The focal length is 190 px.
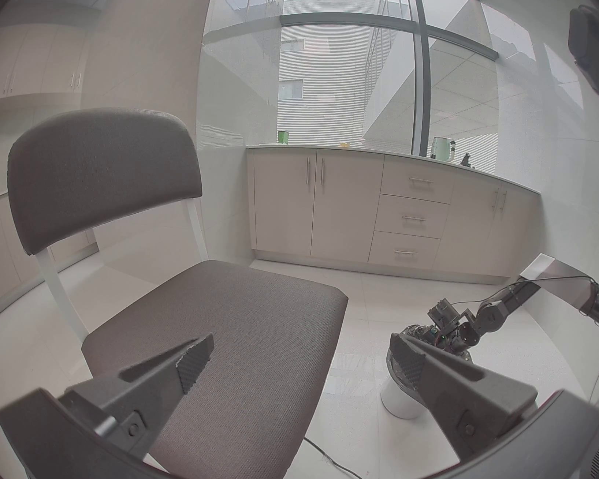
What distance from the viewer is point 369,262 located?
3.872ft

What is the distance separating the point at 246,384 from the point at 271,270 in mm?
1096

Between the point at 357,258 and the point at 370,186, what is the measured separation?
0.461m

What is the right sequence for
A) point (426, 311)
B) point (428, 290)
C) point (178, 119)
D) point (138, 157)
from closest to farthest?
1. point (138, 157)
2. point (178, 119)
3. point (426, 311)
4. point (428, 290)

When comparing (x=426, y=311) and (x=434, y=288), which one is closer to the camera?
(x=426, y=311)

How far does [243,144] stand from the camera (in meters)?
0.991

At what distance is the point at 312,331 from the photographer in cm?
26.1

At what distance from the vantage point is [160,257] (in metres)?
0.864

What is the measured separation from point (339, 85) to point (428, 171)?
1.033 meters

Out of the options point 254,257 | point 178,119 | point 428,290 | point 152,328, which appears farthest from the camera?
point 254,257

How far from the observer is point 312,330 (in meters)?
0.263

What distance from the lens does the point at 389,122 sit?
1.289 meters

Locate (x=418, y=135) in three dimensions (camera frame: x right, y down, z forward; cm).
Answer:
(92.3, -81.4, 121.1)

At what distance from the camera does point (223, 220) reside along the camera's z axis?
91.5 centimetres

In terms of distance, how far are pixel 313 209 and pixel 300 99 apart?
40.71 inches

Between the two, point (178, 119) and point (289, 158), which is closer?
point (178, 119)

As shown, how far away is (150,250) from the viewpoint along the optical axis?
834 mm

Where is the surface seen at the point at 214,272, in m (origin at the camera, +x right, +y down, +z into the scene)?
(-0.191, 0.074, 0.398)

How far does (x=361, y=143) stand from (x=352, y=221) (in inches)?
30.48

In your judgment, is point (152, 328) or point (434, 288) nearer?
point (152, 328)

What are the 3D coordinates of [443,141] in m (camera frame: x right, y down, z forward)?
(1.040, -0.717, 1.077)

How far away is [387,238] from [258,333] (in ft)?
3.434

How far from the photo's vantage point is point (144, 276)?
906mm
